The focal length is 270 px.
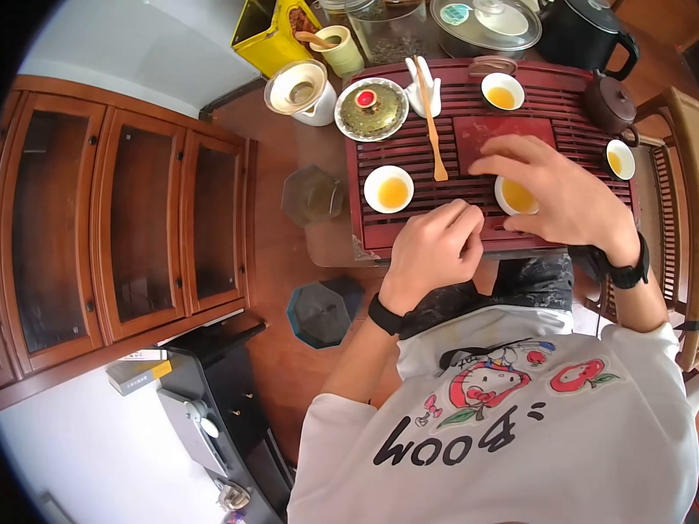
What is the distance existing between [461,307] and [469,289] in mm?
42

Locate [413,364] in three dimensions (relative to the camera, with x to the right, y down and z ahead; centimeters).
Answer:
(12.0, 19.9, 48.6)

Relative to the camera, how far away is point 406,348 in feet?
1.671

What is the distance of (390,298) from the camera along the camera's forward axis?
1.047 feet

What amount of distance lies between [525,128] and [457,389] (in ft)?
1.167

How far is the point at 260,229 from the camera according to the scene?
1.243 m

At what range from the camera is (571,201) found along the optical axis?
0.537 ft

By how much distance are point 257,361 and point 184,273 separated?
63.1 centimetres

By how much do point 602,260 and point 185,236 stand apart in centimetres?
111.7

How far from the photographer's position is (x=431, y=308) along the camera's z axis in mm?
485

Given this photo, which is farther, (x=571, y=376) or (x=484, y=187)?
(x=484, y=187)

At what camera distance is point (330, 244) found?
1.360ft

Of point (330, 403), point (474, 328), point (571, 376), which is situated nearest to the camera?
point (571, 376)

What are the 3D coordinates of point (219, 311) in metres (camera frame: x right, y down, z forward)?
(-0.578, 0.213, 1.079)

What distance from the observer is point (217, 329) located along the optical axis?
4.551ft

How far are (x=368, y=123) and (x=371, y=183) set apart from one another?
0.228 feet

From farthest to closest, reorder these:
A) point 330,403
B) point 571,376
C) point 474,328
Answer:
point 474,328
point 330,403
point 571,376

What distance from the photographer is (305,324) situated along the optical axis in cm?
92.6

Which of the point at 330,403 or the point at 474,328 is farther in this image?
the point at 474,328

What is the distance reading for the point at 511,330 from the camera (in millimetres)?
387

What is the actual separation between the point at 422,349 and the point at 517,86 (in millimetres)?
453

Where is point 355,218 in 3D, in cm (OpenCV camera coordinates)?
(0.8, -5.6, 34.6)
